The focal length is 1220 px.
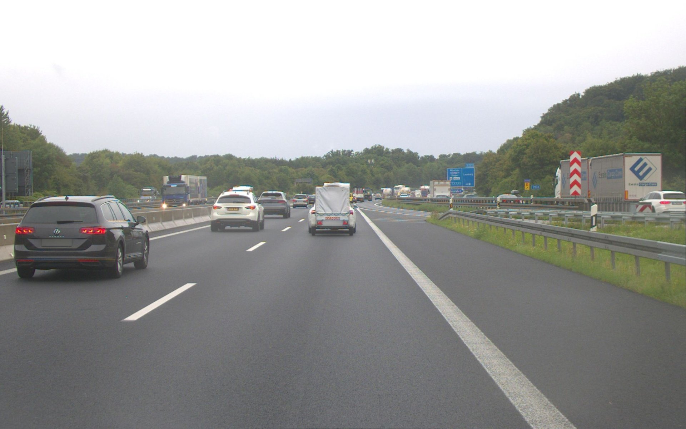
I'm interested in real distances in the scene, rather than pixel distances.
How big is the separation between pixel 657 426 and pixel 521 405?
1133 millimetres

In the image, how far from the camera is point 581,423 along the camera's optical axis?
8136 mm

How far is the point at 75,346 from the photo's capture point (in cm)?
1206

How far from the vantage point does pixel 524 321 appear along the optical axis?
14.9m

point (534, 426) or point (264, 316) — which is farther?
point (264, 316)

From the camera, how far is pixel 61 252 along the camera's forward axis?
65.7ft

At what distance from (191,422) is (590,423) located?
8.79ft

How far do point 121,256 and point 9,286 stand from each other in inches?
85.8

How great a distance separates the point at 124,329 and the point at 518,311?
513 cm

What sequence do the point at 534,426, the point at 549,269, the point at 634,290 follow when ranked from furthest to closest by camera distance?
the point at 549,269
the point at 634,290
the point at 534,426

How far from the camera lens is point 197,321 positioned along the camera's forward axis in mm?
14427

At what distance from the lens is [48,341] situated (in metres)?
12.5

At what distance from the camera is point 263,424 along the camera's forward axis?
8.17m

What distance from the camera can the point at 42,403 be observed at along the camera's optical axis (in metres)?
8.84

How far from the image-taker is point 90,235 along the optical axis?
20097 millimetres

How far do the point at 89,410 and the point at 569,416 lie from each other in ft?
11.1

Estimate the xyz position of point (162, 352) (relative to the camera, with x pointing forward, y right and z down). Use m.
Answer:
(11.81, -1.72, 1.36)

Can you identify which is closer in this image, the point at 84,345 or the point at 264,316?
the point at 84,345

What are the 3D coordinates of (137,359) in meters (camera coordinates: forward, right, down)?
(11.32, -1.88, 1.37)

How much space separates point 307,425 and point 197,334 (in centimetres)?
519

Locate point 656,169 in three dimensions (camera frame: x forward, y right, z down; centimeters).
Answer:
(7939, 2051, -258)

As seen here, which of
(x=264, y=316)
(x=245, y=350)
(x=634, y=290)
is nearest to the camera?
(x=245, y=350)

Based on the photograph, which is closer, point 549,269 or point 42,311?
point 42,311
